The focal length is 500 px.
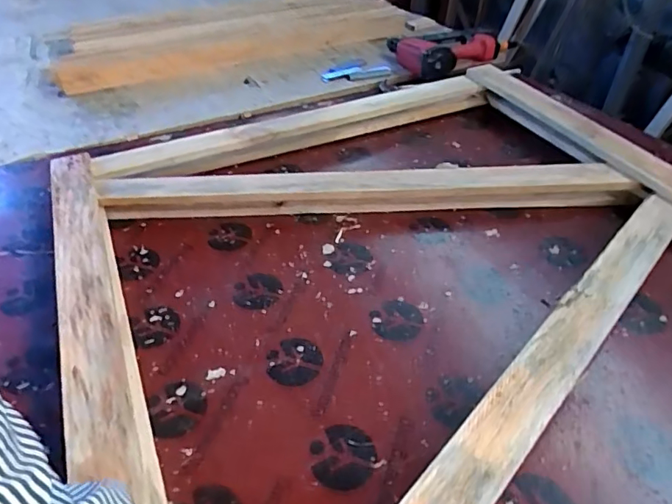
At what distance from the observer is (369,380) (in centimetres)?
59.0

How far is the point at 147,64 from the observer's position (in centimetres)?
140.3

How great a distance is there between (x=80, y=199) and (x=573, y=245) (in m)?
0.77

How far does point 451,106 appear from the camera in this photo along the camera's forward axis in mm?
1049

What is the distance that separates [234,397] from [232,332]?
0.10 m

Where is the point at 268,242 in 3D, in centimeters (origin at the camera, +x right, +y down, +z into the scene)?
(-10.6, -1.6, 78.6)

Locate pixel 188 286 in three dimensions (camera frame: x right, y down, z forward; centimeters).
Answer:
(-20.8, 4.9, 70.6)

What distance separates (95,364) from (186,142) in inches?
21.56

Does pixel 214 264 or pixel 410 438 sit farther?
pixel 214 264

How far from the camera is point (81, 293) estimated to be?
63.3cm

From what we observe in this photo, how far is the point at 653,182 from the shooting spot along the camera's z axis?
0.76m

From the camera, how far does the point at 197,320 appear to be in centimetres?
66.7

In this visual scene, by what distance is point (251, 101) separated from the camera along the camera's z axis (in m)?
1.24

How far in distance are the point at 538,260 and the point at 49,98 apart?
47.53 inches

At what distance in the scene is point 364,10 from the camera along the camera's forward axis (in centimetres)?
145.8

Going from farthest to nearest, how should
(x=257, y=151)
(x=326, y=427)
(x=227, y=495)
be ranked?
(x=257, y=151)
(x=326, y=427)
(x=227, y=495)

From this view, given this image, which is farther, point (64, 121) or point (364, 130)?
point (64, 121)

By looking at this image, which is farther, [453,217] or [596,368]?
[453,217]

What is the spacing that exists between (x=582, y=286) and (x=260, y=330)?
0.41m

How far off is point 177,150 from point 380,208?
415mm

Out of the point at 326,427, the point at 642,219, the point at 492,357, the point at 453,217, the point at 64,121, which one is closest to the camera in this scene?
the point at 326,427

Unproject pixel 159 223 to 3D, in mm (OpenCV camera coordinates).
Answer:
(-295, -47, 838)

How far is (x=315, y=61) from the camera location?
1.38 meters
